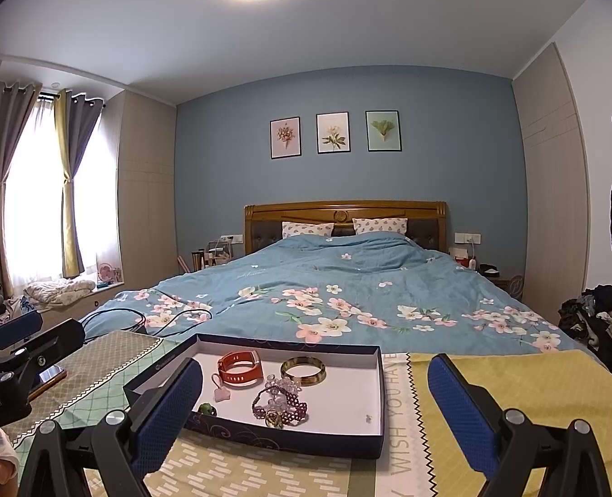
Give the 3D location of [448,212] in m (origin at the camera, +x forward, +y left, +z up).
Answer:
(2.209, -1.236, 0.347)

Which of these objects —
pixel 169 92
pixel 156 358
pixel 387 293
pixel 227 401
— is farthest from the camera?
pixel 169 92

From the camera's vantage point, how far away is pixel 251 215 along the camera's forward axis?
261.8 centimetres

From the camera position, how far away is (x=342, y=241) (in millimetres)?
2107

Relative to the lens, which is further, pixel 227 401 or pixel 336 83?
pixel 336 83

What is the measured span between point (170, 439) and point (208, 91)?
3309 millimetres

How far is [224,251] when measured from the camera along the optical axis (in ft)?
8.984

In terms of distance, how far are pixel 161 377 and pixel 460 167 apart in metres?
2.566

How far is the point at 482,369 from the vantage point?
1.015ft

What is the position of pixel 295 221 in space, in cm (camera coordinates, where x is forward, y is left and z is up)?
(246.7, 9.4, 24.2)

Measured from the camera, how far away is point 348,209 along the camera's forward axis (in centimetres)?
236.2

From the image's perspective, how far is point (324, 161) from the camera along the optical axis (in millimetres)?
2452

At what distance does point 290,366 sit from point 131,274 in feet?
8.276

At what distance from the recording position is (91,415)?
0.725 ft

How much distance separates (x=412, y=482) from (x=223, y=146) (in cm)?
300.0

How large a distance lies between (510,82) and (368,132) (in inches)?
66.10

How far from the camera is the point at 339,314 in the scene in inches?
30.03

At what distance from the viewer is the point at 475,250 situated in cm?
217.0

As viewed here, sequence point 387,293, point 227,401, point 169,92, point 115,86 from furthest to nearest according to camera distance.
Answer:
point 169,92, point 115,86, point 387,293, point 227,401

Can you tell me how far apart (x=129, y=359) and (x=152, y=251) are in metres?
2.557

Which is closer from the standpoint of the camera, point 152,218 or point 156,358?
point 156,358

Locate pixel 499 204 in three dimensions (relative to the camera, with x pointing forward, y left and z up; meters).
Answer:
(2.063, -1.732, 0.454)

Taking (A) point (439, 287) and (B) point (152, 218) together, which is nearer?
(A) point (439, 287)
